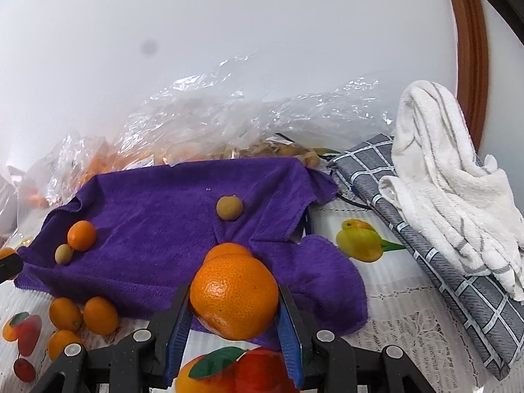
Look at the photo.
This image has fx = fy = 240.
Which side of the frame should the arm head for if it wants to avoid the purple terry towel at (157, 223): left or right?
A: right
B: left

A

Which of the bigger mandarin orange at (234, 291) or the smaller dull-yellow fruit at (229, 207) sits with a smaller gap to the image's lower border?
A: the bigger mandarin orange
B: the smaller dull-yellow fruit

A

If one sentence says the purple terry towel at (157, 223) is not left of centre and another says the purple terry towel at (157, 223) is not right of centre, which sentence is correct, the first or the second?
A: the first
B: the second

B

